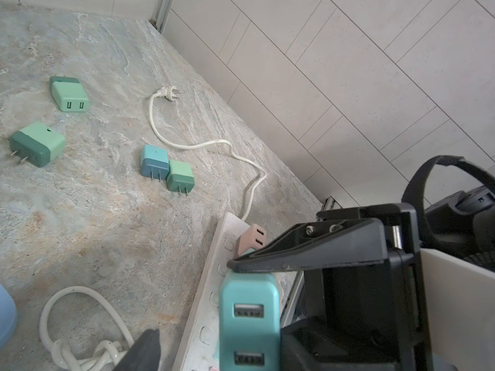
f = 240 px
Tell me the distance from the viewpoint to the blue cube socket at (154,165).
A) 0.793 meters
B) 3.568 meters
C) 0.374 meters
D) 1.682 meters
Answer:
C
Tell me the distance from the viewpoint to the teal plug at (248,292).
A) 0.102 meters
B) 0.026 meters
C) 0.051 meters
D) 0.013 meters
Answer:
A
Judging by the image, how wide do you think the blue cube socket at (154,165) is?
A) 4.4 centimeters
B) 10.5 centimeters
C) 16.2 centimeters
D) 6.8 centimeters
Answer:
A
